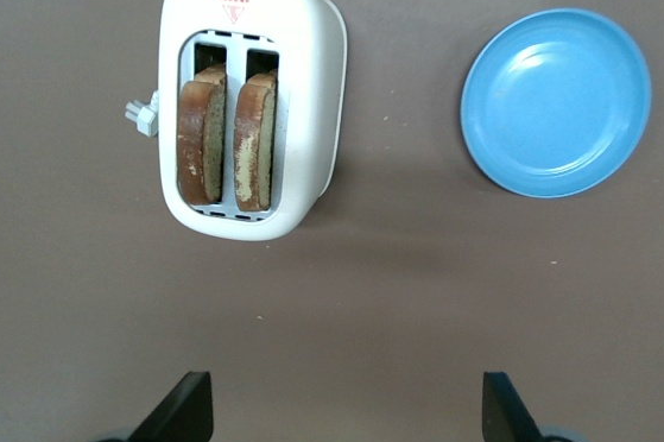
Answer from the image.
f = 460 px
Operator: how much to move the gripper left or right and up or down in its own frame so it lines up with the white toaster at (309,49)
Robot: 4.3 cm to the left, then 16.6 cm up
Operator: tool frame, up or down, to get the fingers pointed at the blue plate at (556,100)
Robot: up
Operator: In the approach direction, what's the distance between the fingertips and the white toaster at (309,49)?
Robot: 20.4 cm
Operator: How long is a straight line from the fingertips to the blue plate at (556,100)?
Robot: 43.1 cm
